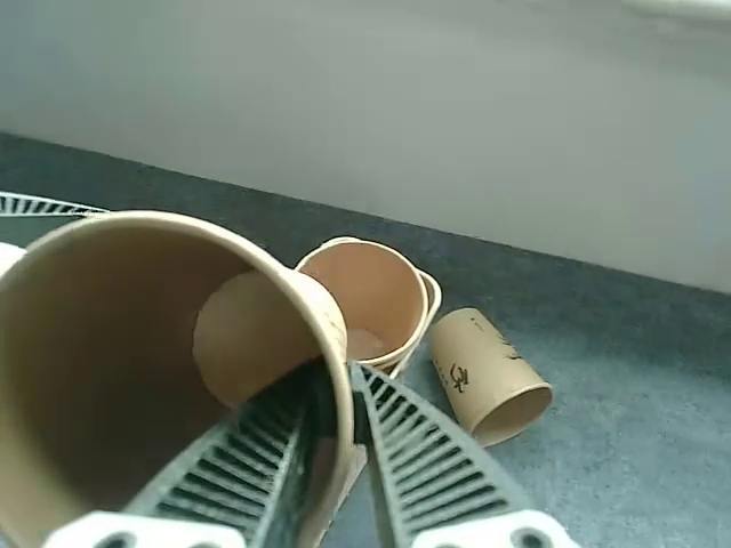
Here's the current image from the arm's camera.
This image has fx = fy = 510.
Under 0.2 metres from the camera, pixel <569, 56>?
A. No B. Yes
A

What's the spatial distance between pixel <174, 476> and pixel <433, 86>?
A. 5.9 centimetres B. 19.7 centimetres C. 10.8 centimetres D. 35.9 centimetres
D

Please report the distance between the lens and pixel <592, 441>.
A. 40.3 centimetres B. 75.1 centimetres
A

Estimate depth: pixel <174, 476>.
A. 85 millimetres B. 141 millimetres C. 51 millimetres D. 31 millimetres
A

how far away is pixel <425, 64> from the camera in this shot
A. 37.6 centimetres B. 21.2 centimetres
A

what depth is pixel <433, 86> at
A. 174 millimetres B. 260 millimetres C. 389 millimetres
C

